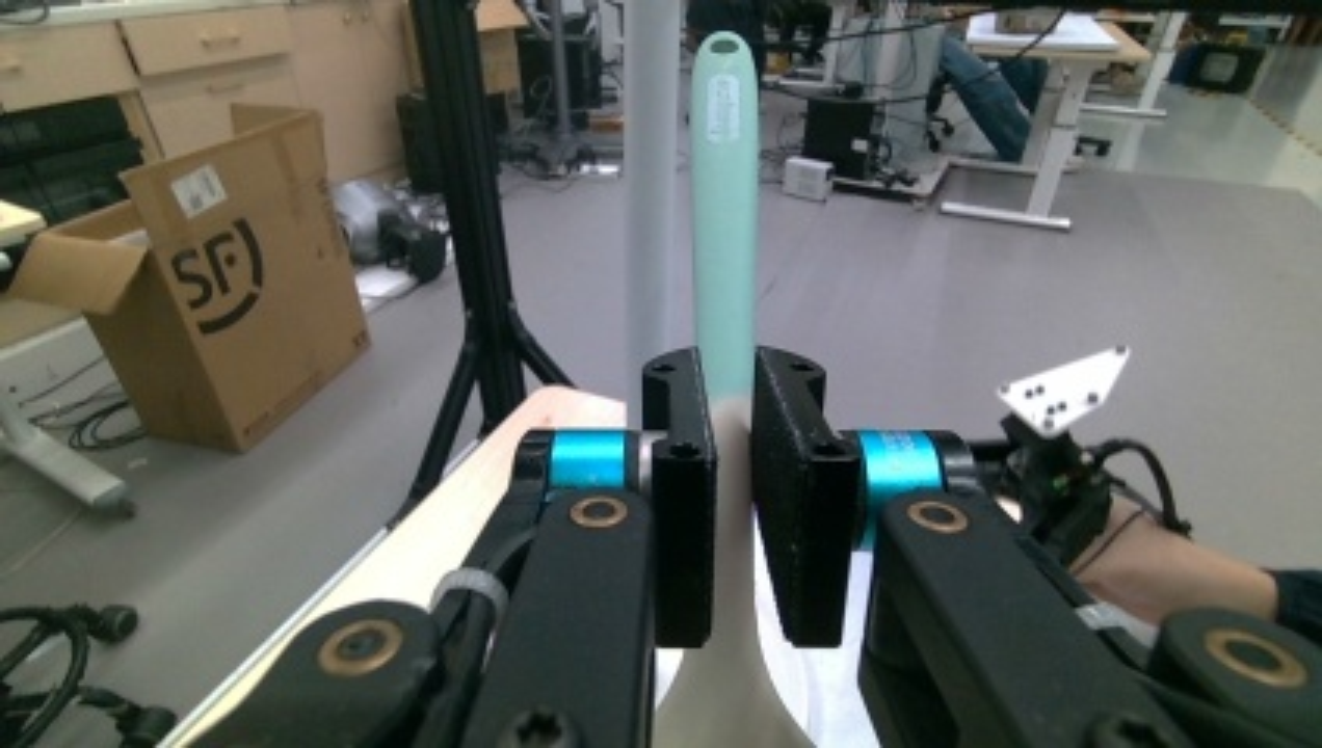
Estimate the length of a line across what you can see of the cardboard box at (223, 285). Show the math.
Real span ≈ 65.9 cm
Edge pixels: (141, 169), (304, 398)
Apparent span = √((304 - 141)² + (398 - 169)²) = 281 px
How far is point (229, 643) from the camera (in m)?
1.17
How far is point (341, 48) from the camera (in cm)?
278.8
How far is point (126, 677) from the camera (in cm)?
111.2
